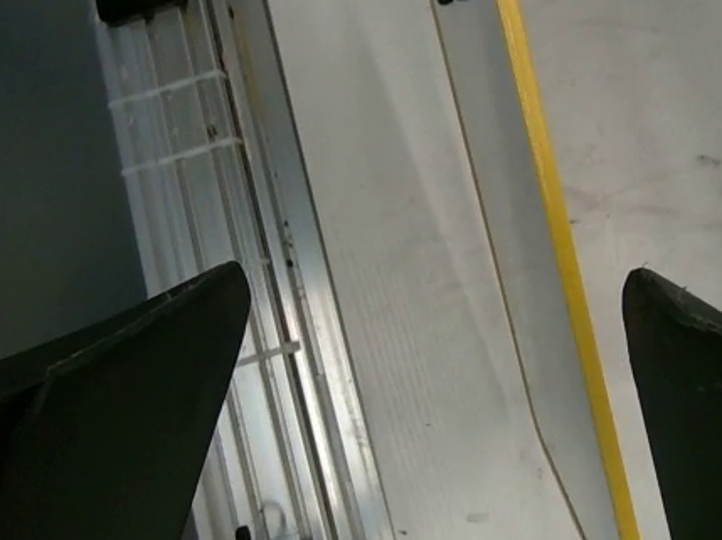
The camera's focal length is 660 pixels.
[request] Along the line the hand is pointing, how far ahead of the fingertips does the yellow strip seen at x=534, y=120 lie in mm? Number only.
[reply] 44
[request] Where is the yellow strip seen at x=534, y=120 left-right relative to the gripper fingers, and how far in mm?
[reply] 25 right
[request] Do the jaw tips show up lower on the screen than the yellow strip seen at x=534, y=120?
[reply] yes
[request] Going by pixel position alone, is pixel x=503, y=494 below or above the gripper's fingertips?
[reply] below
